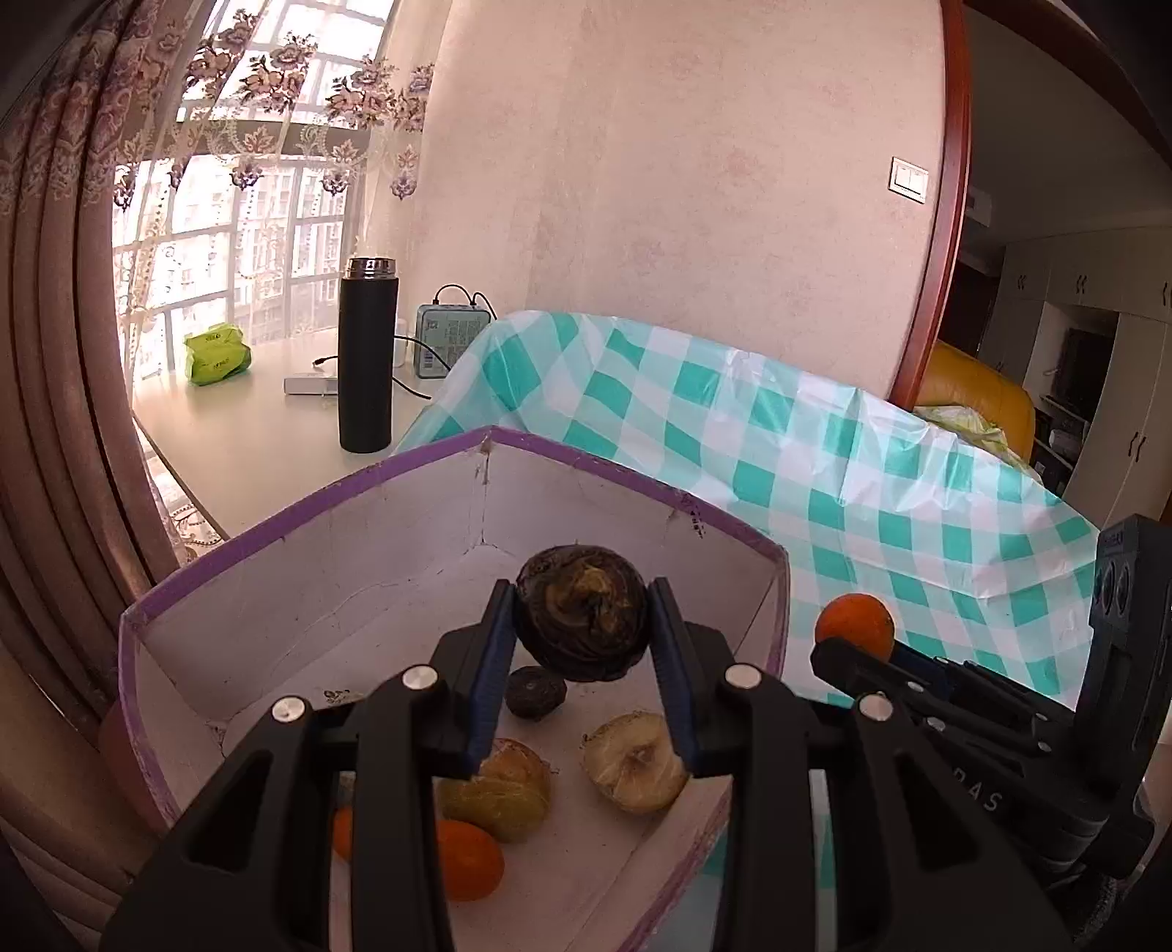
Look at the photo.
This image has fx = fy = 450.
Suppose a coordinate system puts the dark fruit at x=584, y=600 at a higher x than the orange at x=856, y=616. Toward which image side, left or right, does x increase?
Left.

With image x growing to the right, if the target is the dark fruit at x=584, y=600 and the gripper is at the black cylinder at x=368, y=295, is the error (target x minus gripper x) positive or negative?
Positive.

If I add a logo on one half, which half makes it overlap the orange at x=856, y=616, right or left?
Right.

If the black cylinder at x=368, y=295 were pushed directly away from the centre of the photo, which way would it move in the image, left or right?
Left.

Were the photo printed and hung upside down on a wall, which of the black cylinder at x=368, y=295 or the orange at x=856, y=616 would be seen nearer the ceiling?
The orange.

Calling sorted(objects, key=lambda o: o.y) on pixel coordinates with y pointing down, which is last, the black cylinder at x=368, y=295 or the dark fruit at x=584, y=600?
The dark fruit.

